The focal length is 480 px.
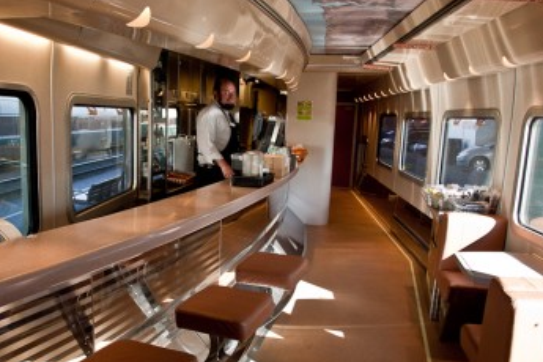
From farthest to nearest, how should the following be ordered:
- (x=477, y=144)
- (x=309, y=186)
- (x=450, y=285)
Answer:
(x=309, y=186) → (x=477, y=144) → (x=450, y=285)

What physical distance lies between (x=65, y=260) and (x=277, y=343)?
2.71 metres

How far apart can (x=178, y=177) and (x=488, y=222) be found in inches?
140

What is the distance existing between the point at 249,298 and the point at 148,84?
3472 mm

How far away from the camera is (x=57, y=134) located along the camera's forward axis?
3.42 metres

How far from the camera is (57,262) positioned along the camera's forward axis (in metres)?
1.69

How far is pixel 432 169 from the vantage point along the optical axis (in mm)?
7816

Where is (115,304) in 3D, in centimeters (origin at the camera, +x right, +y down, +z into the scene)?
(-82, 65, 240)

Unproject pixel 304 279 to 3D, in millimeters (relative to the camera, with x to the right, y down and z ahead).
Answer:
(367, 1188, 5838)

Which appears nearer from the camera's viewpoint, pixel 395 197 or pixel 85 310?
pixel 85 310

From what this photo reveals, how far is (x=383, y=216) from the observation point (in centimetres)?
1049

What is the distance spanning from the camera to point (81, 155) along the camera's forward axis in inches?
158

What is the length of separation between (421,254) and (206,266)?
15.1 feet

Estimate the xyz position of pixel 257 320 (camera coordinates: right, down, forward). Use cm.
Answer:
(-9, 76, 259)

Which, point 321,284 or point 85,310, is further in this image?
point 321,284

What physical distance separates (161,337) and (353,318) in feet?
7.72

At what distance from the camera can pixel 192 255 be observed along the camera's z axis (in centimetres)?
334

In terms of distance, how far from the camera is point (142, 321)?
2687mm

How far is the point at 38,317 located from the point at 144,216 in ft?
2.98

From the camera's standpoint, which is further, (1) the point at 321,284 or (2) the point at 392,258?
(2) the point at 392,258

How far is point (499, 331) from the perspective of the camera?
8.99 feet

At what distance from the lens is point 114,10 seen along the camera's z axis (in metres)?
2.32

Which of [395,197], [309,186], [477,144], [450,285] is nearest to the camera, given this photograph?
[450,285]
